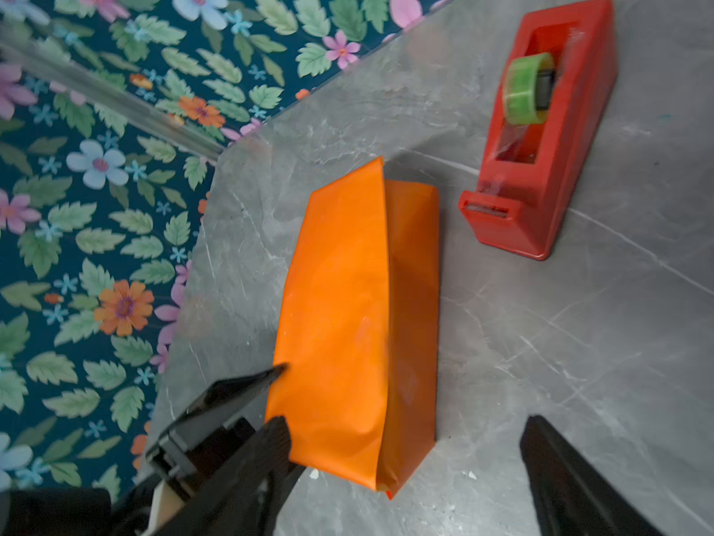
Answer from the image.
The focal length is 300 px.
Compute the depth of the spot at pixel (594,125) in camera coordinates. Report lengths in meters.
The spot at pixel (594,125) sits about 0.191 m away.
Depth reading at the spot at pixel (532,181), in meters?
Approximately 0.178 m.
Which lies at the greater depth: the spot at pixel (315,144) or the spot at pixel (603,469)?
The spot at pixel (315,144) is further.
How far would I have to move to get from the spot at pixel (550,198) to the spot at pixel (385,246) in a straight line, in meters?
Approximately 0.116 m.
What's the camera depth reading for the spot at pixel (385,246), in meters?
I'd say 0.216 m.
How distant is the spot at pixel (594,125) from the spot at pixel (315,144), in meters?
I'd say 0.376 m.
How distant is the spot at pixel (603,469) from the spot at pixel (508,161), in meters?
Close to 0.188 m.
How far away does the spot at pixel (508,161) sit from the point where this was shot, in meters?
0.190 m or so.
